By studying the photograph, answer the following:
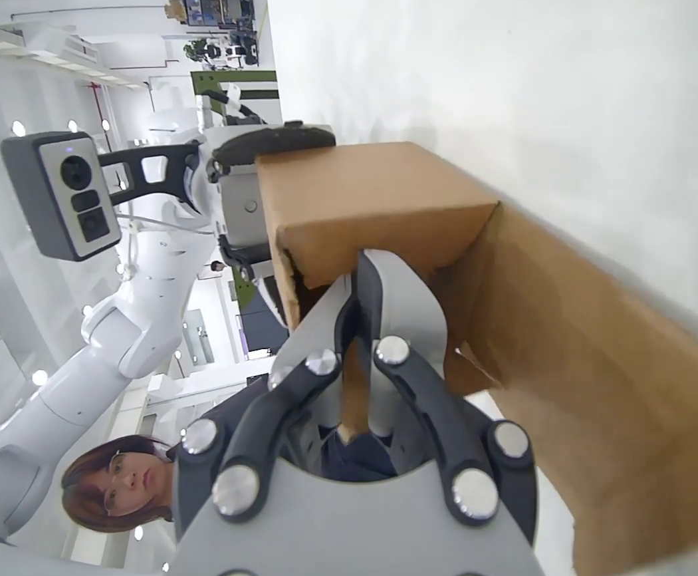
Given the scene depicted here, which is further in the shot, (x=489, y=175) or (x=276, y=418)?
(x=489, y=175)

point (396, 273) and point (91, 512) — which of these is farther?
point (91, 512)

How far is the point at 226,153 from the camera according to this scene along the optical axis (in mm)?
145

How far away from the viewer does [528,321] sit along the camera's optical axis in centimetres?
9.9

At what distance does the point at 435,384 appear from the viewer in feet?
0.25

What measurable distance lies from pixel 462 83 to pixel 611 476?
14.0cm

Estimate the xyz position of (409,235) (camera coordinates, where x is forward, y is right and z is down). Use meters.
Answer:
(0.112, 0.021, -0.019)

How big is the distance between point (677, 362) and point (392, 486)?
67 millimetres

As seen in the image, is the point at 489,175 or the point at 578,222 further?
the point at 489,175

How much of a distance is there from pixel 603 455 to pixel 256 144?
17.2 cm

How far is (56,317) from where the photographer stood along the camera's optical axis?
4.74 metres

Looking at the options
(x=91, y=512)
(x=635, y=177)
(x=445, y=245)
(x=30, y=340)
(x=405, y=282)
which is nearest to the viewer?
(x=635, y=177)

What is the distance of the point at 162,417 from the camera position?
499.6 centimetres

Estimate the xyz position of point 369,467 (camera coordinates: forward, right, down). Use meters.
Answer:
(0.718, 0.045, 0.399)

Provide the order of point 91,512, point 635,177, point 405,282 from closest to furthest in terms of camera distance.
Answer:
point 635,177 → point 405,282 → point 91,512

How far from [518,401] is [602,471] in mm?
32

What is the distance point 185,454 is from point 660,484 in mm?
110

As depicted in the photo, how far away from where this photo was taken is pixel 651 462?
0.07 meters

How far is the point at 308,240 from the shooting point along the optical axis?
4.13 inches

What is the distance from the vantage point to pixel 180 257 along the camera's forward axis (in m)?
0.35

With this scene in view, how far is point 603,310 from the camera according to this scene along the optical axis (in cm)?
7.6

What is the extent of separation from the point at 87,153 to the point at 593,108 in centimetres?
22.3

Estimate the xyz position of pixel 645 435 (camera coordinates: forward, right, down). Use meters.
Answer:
(0.071, 0.073, 0.037)
